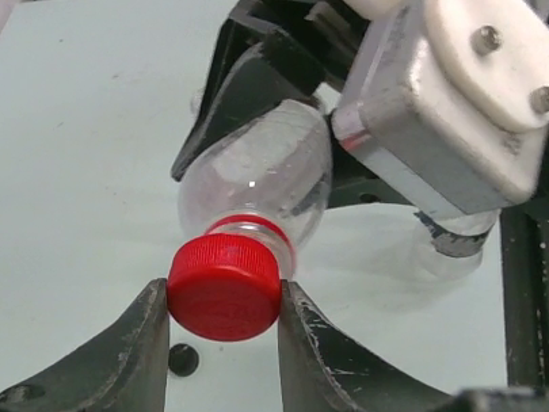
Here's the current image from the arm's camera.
What distance separates the surface at 126,408 from the camera, in millimetres? A rough figure will do. Tell me briefly.
=> It's about 80 mm away.
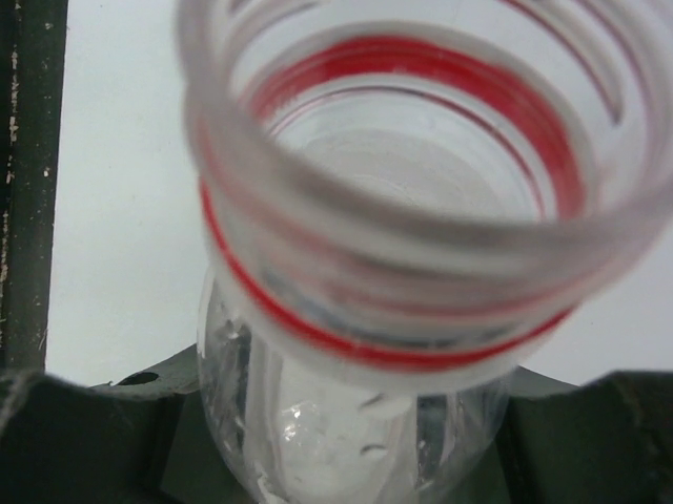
What distance separates the surface at 101,181 from the camera, in millimetres? A rough figure will do. Tell me briefly.
=> It's about 261 mm away.
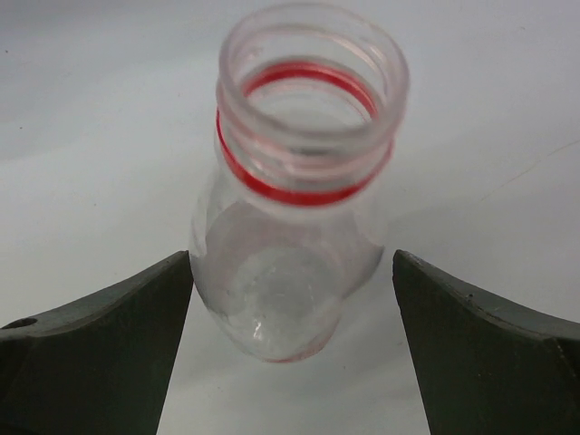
What distance separates the surface at 2,212 from the camera, in millimetres? A rough figure will do. Tell me briefly.
=> It's about 237 mm away.
